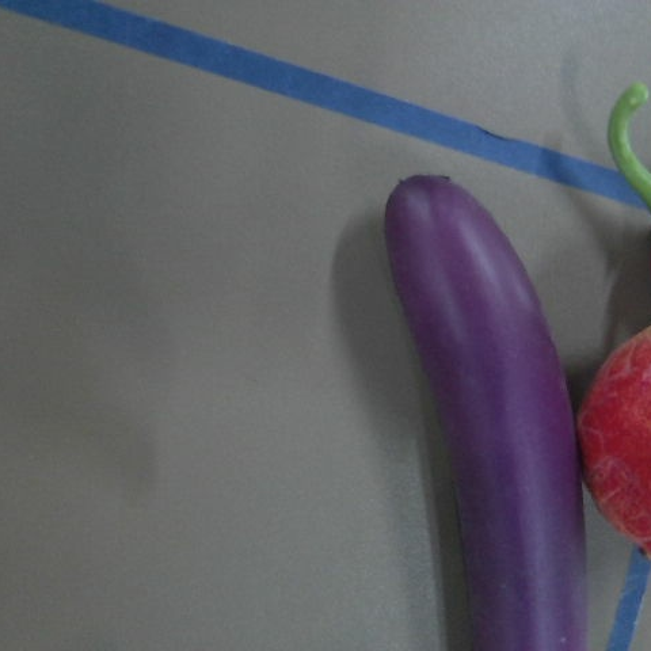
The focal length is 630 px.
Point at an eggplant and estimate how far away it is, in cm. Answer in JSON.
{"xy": [478, 326], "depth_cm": 18.5}
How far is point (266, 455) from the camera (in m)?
0.208
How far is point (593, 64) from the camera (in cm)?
22.0
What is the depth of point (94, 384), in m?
0.194
